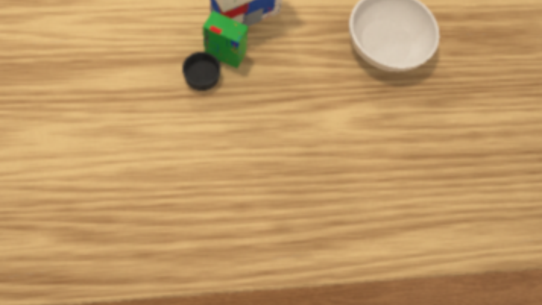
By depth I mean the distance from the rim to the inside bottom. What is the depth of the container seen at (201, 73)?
0.6 inches
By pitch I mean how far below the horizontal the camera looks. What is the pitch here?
71°
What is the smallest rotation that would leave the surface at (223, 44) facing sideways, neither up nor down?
1°
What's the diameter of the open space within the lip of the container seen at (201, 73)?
1.5 inches
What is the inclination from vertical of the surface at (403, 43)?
89°
